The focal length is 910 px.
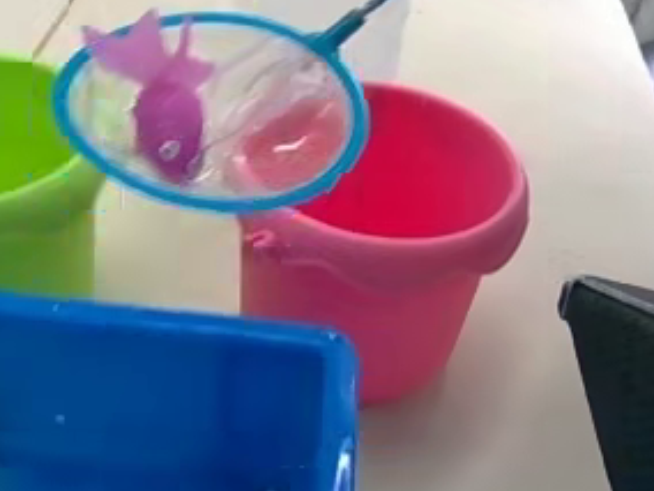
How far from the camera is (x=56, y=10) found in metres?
0.631

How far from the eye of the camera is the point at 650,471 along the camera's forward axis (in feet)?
0.277

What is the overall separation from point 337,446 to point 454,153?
165 mm

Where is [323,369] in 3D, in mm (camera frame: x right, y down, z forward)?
(-2, 36, 262)

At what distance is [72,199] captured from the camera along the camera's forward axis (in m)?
0.301

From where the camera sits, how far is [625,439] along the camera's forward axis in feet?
0.293

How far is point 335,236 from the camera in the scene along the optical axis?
0.946 feet

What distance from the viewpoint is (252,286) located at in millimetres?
326

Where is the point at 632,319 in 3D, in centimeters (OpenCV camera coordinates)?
(2.9, 0.7, 8.8)

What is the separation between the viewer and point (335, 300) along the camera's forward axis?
30.7 cm

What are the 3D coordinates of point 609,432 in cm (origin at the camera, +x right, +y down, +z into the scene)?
(2.8, 1.9, 9.4)

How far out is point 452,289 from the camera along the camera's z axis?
12.66 inches

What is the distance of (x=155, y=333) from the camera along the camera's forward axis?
26.4cm
